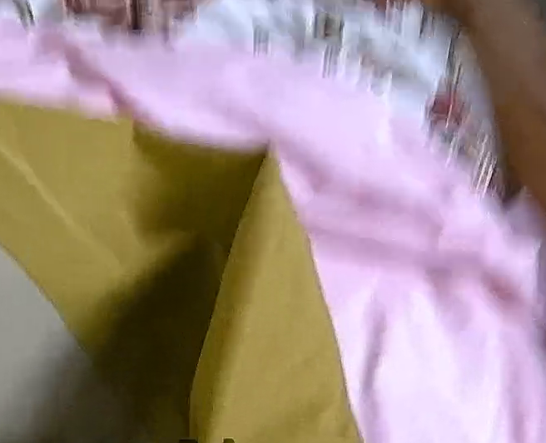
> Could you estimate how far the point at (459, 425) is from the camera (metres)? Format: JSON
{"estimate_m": 0.34}
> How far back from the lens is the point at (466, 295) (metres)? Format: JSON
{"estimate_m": 0.35}
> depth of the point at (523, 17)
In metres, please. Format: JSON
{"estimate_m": 0.55}
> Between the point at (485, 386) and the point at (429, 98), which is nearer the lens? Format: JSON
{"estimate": "point at (485, 386)"}
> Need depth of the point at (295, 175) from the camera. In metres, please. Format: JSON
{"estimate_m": 0.31}
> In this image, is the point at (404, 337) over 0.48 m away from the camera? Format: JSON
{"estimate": false}
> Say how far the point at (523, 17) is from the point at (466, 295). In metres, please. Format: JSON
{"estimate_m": 0.34}
